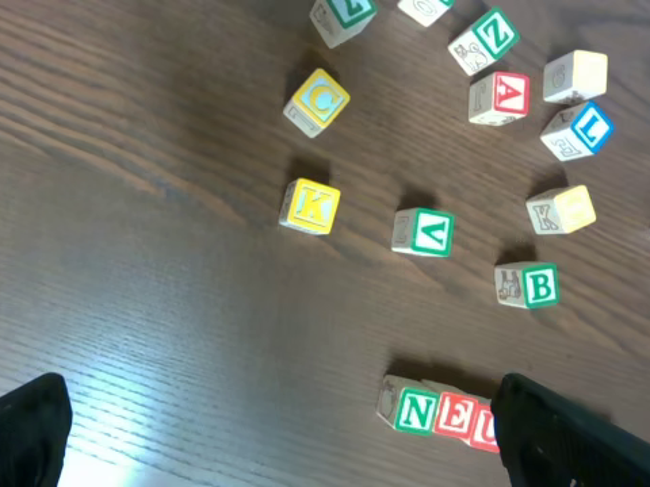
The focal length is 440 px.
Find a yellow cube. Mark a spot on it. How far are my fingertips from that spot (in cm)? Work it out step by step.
Where the fingertips would meet: pixel (274, 399), depth ≈ 9.5 cm
Yellow cube: pixel (312, 198), depth ≈ 28.8 cm
Forward = object depth − fingertip depth = 28.8 − 9.5 = 19.3 cm
Right of the fingertips ≈ 2.3 cm
Down from the fingertips ≈ -6.4 cm
Distance = √(forward² + right² + down²) = √(19.3² + 2.3² + (-6.4)²) = 20.5 cm
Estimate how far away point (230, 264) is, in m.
0.308
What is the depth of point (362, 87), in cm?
32.8
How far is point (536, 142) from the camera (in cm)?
35.8
